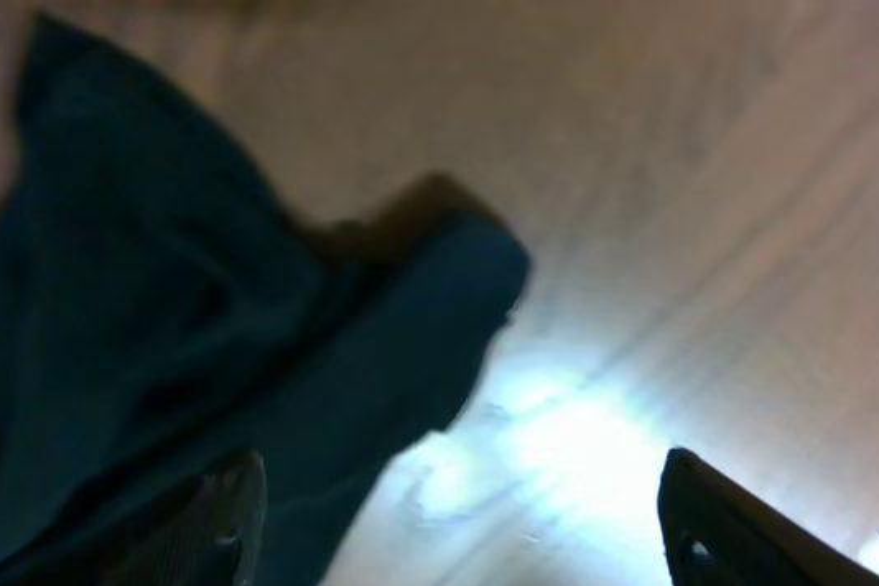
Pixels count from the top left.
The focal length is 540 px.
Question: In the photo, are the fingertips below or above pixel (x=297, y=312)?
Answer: below

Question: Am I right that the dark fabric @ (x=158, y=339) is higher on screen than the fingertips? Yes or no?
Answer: yes

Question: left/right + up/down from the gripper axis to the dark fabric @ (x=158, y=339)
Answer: left: 12.2cm; down: 3.4cm

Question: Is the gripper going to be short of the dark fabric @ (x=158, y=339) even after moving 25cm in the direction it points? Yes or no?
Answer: no

